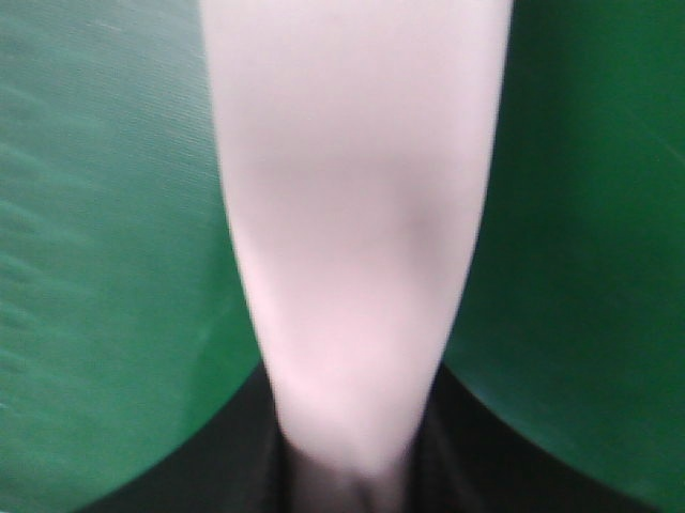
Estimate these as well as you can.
[INFO] the spot at pixel [578, 477] observed depth: 6.7 cm
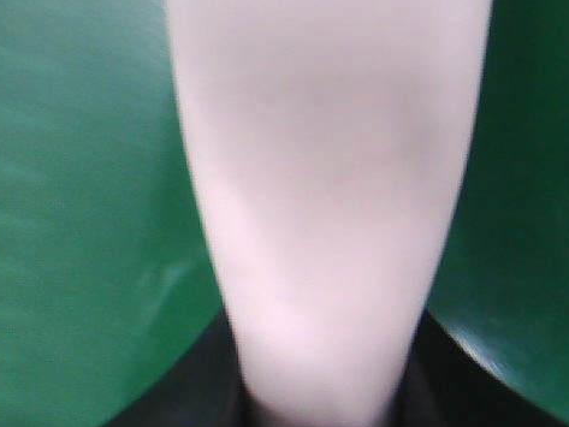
[INFO] the spot at pixel [227, 277] observed depth: 8.6 cm
